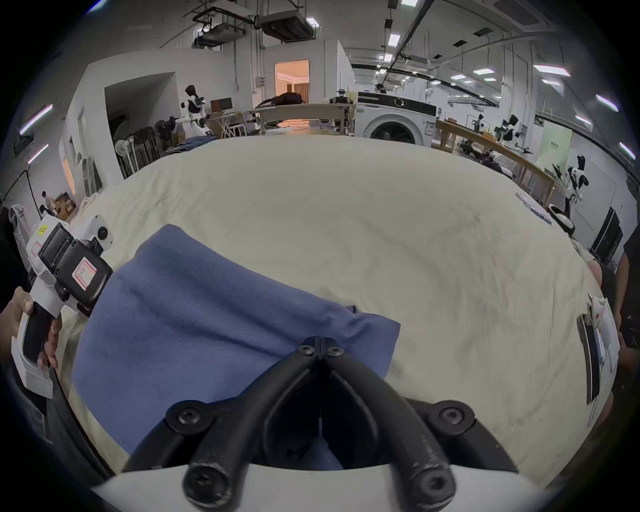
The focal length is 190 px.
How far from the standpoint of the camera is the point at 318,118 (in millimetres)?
1329

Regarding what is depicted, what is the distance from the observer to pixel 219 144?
2.365 ft

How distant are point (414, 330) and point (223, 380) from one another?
17.4 centimetres

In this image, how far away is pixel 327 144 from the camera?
0.575 meters

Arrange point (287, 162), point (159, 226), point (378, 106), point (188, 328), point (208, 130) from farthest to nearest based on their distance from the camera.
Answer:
1. point (208, 130)
2. point (378, 106)
3. point (287, 162)
4. point (159, 226)
5. point (188, 328)

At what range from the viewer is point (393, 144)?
2.230ft

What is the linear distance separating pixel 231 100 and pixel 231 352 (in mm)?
6293

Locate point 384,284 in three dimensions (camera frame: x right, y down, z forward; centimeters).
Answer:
(5.6, 2.4, 15.7)

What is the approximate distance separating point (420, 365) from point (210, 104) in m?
5.965

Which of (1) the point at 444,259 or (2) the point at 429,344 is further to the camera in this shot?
(1) the point at 444,259

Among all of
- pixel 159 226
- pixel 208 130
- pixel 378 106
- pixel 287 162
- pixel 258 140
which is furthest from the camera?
pixel 208 130

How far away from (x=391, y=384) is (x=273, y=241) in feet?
0.550

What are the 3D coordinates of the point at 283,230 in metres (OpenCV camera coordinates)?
(-0.040, -0.029, 0.208)

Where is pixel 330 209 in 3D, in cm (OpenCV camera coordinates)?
(1.4, -6.0, 23.9)

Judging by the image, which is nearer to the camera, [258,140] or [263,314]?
[263,314]

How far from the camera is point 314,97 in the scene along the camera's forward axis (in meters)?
4.503

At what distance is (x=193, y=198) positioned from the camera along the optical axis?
28.1cm

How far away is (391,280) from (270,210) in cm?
17.0

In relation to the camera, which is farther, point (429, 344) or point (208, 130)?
point (208, 130)

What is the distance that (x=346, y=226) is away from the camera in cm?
21.4

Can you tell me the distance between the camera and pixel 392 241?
0.197 m

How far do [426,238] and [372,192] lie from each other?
0.122 metres

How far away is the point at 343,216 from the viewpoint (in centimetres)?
22.9
